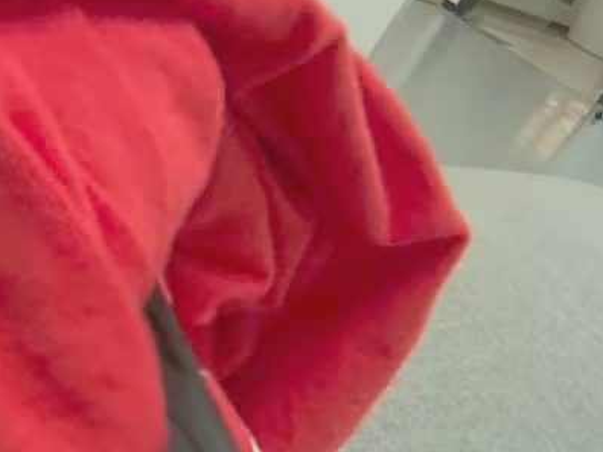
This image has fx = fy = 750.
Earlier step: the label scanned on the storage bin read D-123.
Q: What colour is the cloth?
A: The cloth is red.
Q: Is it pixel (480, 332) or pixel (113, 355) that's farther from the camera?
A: pixel (480, 332)
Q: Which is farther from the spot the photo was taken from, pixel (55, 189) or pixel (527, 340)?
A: pixel (527, 340)
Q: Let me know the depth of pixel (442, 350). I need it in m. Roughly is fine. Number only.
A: 0.37
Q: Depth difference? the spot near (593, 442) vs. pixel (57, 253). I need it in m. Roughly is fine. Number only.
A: 0.31
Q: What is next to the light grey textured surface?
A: A bunched-up cloth
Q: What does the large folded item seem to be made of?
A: Soft fabric
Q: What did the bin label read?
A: D-123
